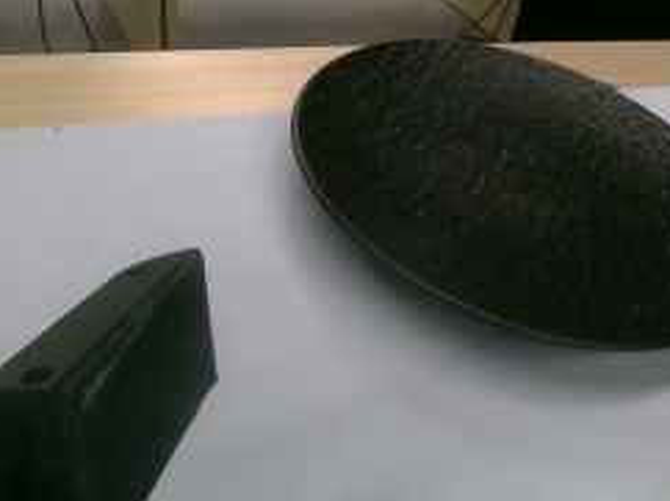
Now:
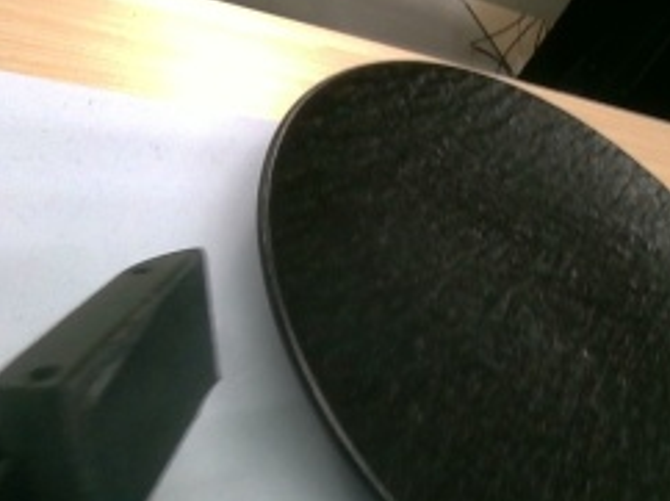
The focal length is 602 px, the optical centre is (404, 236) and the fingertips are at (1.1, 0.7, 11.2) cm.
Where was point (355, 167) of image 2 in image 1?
[352, 121]
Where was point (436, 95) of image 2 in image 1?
[400, 63]
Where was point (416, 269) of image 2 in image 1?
[409, 174]
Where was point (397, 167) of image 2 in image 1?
[382, 116]
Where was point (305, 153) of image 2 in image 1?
[316, 117]
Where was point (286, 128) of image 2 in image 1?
[300, 104]
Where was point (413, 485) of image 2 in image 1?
[429, 279]
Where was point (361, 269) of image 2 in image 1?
[370, 178]
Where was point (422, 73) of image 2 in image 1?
[385, 51]
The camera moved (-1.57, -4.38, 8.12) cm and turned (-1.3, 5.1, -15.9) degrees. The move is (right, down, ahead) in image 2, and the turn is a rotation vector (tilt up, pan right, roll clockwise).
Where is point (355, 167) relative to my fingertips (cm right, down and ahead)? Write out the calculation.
Match in image 1: (352, 121)
Lens distortion: small
Corrected for the turn = (352, 121) rotated by (1.3, -5.1, 15.9) degrees = (334, 88)
Shift in y = 88 - 167 = -79 px
Pixels from centre = 88 - 236 = -148 px
Depth = (focal length * move down - pixels from centre * move ahead) / shift = (602 * (-4.38) - (-148) * 8.12) / (-79) = (-2636.76 - (-1201.76)) / (-79) = -1435 / (-79) = 18.2 cm
Right of the camera = (x - centre x) * depth / focal length = (355 - 404) * 18.2 / 602 = -1.5 cm
Down from the camera = (y - centre y) * depth / focal length = (167 - 236) * 18.2 / 602 = -2.1 cm
Offset = (right, down, depth) - fingertips = (-1.5, -2.1, 18.2) - (1.1, 0.7, 11.2) = (-2.6, -2.8, 7.0) cm
Between the fingers? no
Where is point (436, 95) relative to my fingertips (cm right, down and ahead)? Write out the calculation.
Match in image 1: (400, 63)
Lens distortion: small
Corrected for the turn = (400, 63) rotated by (1.3, -5.1, 15.9) degrees = (397, 46)
Shift in y = 46 - 95 = -49 px
Pixels from centre = 46 - 236 = -190 px
Depth = (focal length * move down - pixels from centre * move ahead) / shift = (602 * (-4.38) - (-190) * 8.12) / (-49) = (-2636.76 - (-1542.8)) / (-49) = -1093.96 / (-49) = 22.3 cm
Right of the camera = (x - centre x) * depth / focal length = (436 - 404) * 22.3 / 602 = 1.2 cm
Down from the camera = (y - centre y) * depth / focal length = (95 - 236) * 22.3 / 602 = -5.2 cm
Offset = (right, down, depth) - fingertips = (1.2, -5.2, 22.3) - (1.1, 0.7, 11.2) = (0.1, -5.9, 11.1) cm
Between the fingers? no
